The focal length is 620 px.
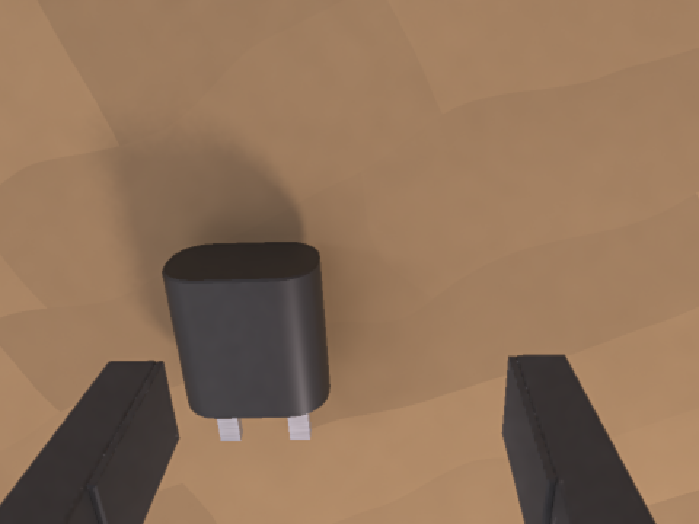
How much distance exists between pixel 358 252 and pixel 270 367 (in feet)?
0.14

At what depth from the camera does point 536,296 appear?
18.9 centimetres

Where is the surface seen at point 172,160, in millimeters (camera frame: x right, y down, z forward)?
(-49, -28, 175)

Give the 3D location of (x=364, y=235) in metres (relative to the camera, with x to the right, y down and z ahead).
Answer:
(0.005, -0.008, 0.183)

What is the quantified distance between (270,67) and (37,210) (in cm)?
8.0

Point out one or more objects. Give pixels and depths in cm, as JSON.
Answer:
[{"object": "plug", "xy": [251, 332], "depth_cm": 16.9}]

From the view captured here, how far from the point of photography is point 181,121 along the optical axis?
0.559ft

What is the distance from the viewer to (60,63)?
0.542ft

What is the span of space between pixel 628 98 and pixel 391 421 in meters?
0.12

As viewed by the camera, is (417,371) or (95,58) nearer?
(95,58)

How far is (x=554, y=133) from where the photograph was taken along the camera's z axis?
0.548 feet

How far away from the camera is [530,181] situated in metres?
0.17

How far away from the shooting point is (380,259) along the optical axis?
7.32 inches

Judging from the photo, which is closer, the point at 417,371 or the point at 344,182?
the point at 344,182

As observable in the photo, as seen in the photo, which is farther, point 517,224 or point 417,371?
point 417,371

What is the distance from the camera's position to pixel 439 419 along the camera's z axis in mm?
211

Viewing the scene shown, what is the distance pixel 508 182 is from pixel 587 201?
2.4 cm

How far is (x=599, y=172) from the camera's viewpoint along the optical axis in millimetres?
171
